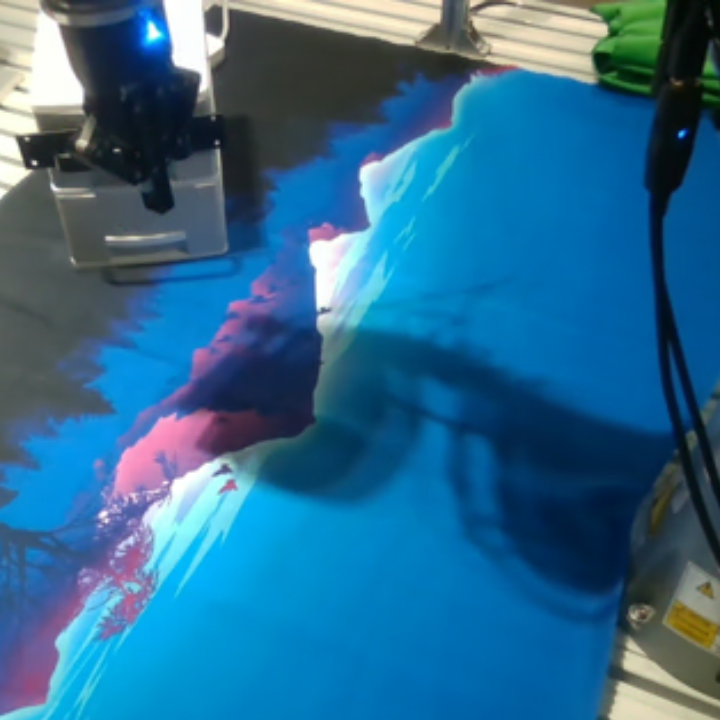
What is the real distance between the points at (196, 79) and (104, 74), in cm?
10.1
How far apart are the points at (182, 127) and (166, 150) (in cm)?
2.3
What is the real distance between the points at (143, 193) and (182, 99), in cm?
7.6
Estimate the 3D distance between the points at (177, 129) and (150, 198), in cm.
5.6
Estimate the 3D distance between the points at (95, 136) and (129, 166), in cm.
3.8
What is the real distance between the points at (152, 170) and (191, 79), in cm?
7.4
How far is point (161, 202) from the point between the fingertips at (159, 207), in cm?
1.7
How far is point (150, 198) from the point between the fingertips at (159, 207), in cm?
2.4
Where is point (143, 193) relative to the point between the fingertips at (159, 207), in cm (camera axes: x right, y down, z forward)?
-0.9, -0.5, -2.7
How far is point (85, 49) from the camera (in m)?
0.70
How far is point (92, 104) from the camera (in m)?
0.74
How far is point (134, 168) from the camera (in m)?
0.79
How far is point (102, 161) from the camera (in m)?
0.75
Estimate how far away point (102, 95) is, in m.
0.73
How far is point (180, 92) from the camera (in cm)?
79.9
